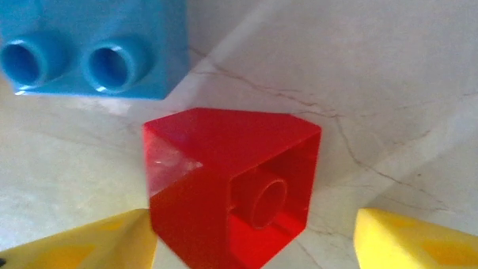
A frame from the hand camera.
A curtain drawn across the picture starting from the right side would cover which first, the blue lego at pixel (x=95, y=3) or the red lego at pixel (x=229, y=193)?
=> The red lego
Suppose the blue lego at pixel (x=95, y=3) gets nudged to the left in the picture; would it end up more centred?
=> No
